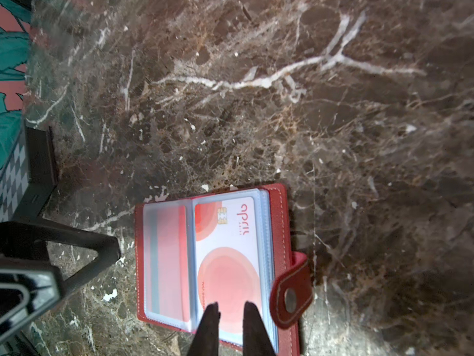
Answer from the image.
The end effector points straight at the open card holder @ (281, 219) after shifting 35 millimetres right and 7 millimetres up.
Distance from the fingertips to the white card @ (228, 244): 67 millimetres.
Measured from the fingertips, the red card @ (173, 255) is 105 millimetres away.
